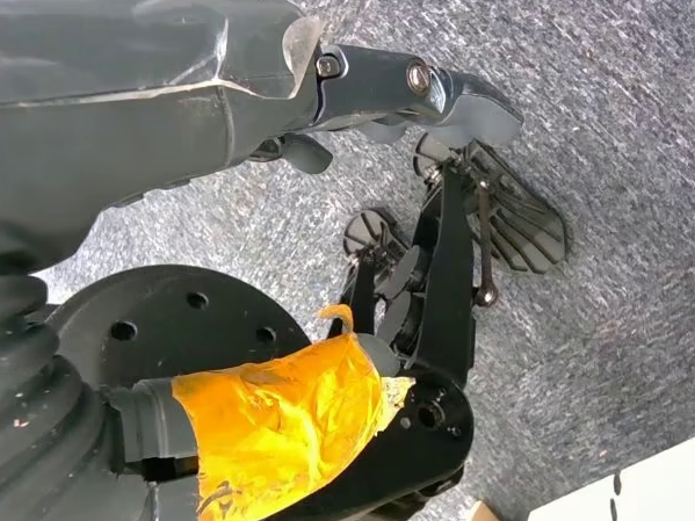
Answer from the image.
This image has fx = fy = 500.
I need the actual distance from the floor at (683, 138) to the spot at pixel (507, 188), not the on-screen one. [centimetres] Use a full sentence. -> The 3D distance between the floor at (683, 138) and the spot at pixel (507, 188) comes to 20.8 cm.
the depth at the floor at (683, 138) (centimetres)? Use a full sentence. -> In camera coordinates, the floor at (683, 138) has a depth of 53.0 cm.
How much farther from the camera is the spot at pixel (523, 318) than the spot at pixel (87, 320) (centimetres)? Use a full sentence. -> The spot at pixel (523, 318) is farther from the camera than the spot at pixel (87, 320) by 50.5 cm.
